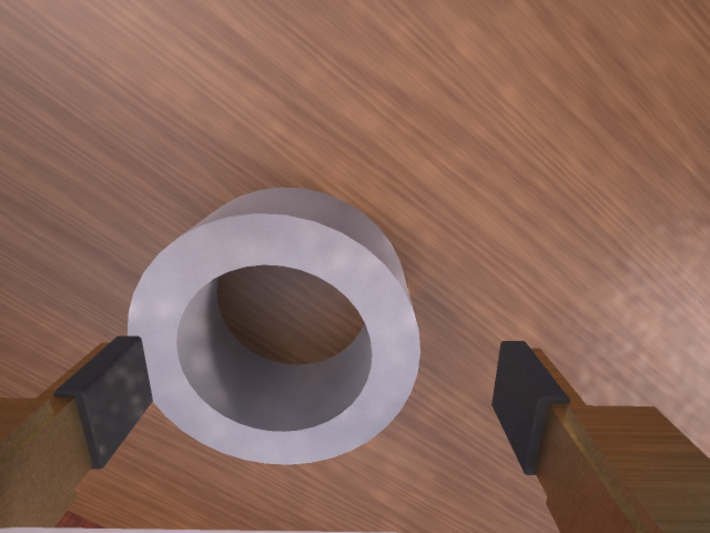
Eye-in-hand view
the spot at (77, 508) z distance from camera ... 25.8 centimeters.
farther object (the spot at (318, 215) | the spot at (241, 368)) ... The spot at (241, 368).
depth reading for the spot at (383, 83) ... 16.6 centimeters.
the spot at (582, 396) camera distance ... 22.3 centimeters.
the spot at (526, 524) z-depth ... 26.0 centimeters.
